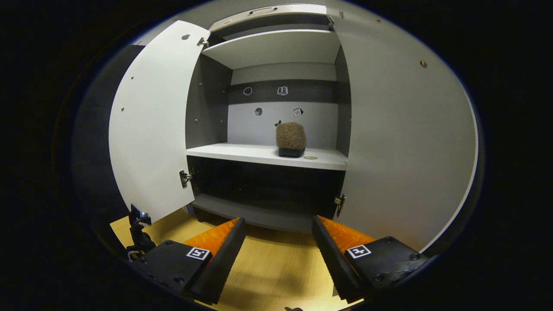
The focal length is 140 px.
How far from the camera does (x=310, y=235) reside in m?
0.414

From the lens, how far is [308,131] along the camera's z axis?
528 mm

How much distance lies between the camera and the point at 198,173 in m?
0.448

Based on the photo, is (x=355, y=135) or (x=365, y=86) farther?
(x=355, y=135)

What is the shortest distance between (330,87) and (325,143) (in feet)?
0.884

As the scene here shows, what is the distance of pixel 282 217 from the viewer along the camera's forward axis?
0.367 meters

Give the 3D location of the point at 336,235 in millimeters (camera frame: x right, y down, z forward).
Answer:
(50, 74, 93)

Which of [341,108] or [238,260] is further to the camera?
[341,108]

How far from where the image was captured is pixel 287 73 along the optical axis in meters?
0.490

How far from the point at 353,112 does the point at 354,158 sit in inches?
4.00

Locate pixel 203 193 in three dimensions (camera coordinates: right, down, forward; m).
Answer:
(-0.290, 0.153, 0.465)

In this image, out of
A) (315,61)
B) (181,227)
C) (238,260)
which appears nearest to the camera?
(238,260)

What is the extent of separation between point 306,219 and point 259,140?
40.5cm

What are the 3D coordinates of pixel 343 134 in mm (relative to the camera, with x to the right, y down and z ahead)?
(212, -92, 401)

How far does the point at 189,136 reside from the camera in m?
0.392

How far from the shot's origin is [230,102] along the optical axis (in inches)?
22.72

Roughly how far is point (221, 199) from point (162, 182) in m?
0.224

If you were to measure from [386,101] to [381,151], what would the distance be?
71 mm

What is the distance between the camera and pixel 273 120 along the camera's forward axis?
0.552m

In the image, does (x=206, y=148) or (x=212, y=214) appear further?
(x=212, y=214)

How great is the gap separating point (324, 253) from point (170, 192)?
43.0 centimetres

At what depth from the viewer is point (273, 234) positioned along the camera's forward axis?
422mm

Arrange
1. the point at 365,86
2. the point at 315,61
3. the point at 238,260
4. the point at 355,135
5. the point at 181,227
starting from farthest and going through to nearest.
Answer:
1. the point at 315,61
2. the point at 181,227
3. the point at 238,260
4. the point at 355,135
5. the point at 365,86
